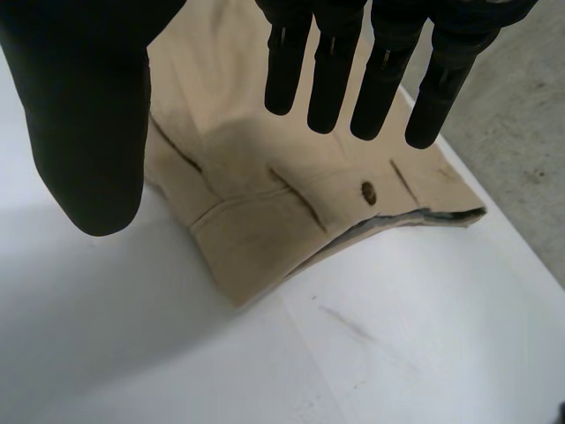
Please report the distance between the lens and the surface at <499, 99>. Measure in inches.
The camera is 21.2 inches from the surface at <499, 99>.
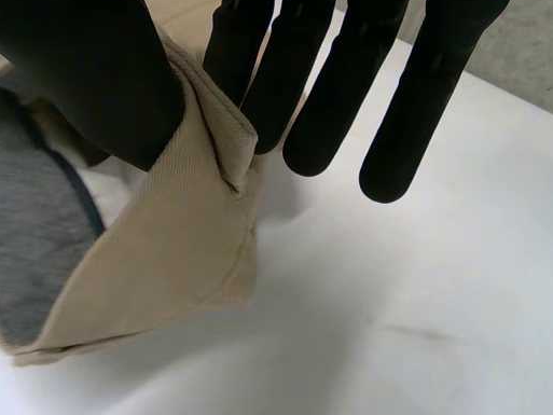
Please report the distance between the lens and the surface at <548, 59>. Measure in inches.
The camera is 21.6 inches from the surface at <548, 59>.
